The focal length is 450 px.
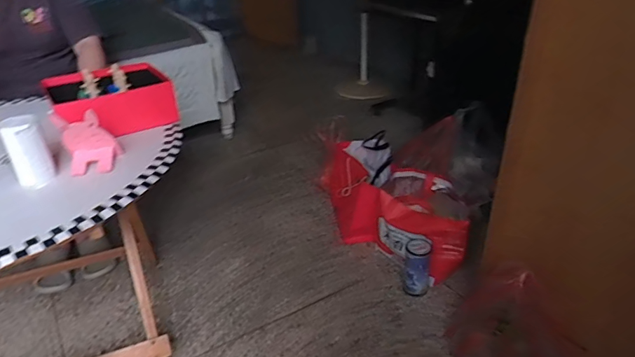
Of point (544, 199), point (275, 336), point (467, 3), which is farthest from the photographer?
point (467, 3)

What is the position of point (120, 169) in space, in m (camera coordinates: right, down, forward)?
(-0.384, -0.017, 0.881)

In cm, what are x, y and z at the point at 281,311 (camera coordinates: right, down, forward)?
(-10.4, 38.3, 130.6)

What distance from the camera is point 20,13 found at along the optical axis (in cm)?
139.0

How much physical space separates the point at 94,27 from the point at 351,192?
1026 millimetres

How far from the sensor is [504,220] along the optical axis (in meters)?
1.056

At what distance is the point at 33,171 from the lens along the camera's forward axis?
2.626 ft

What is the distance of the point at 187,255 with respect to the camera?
151.0 cm

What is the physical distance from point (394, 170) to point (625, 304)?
0.737m

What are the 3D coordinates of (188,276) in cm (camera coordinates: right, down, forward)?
(-40.8, 31.0, 142.7)

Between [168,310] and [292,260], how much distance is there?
41.0 cm

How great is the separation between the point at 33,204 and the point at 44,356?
583 millimetres

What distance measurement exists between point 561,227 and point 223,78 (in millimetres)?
1604

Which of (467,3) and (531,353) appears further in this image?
(467,3)

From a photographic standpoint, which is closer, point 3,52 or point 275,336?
point 275,336

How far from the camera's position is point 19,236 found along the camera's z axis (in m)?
0.800

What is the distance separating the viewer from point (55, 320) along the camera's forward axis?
4.266 feet

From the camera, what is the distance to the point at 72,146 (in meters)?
0.876

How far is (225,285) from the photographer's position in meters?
1.401

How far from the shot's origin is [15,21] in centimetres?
138.8

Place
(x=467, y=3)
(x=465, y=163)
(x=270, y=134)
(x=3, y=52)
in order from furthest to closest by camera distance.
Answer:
(x=270, y=134) > (x=467, y=3) > (x=465, y=163) > (x=3, y=52)

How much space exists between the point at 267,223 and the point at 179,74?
31.88 inches

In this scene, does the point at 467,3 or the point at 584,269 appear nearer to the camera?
the point at 584,269
